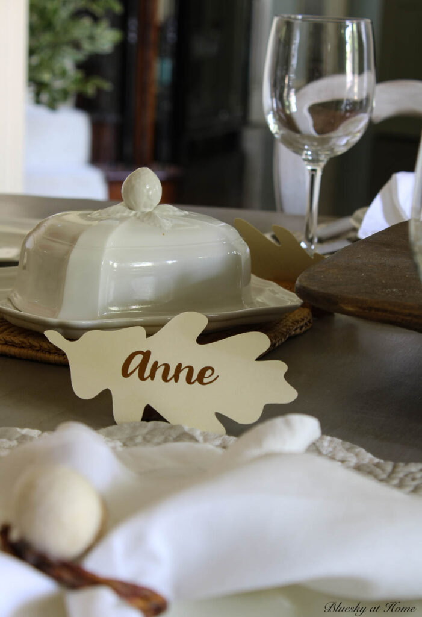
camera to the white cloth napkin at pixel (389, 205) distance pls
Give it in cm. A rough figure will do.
Its depth is about 102 centimeters.
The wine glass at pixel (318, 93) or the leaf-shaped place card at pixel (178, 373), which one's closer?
Pretty sure it's the leaf-shaped place card.
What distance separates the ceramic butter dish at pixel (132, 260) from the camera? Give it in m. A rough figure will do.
0.69 meters.
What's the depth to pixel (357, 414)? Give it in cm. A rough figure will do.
It's 63 centimeters away.
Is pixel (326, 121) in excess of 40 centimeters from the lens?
Yes.
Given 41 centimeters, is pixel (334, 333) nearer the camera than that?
No.
